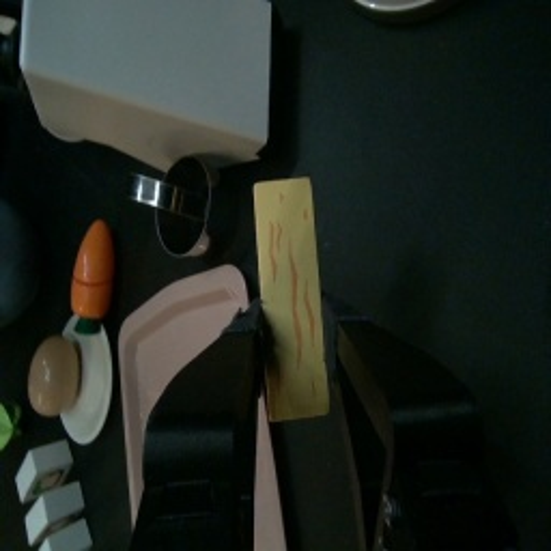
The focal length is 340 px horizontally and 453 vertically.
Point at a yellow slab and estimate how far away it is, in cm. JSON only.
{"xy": [285, 209], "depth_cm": 13.0}
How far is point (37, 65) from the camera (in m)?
0.167
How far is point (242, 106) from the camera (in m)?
0.213
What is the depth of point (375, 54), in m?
0.210
